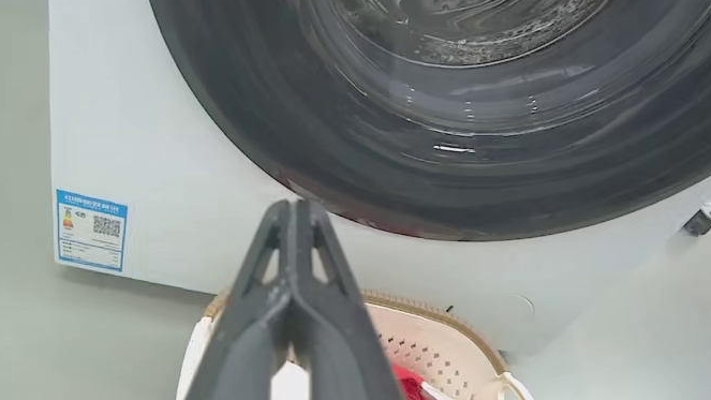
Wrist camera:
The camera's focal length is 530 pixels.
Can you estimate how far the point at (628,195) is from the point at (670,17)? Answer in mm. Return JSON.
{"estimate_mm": 146}

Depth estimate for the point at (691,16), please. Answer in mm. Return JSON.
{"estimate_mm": 409}

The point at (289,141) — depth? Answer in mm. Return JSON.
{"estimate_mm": 421}

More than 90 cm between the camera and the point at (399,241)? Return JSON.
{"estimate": false}

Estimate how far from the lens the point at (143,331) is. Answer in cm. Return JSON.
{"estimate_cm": 57.1}

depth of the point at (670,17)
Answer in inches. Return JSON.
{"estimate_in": 16.4}

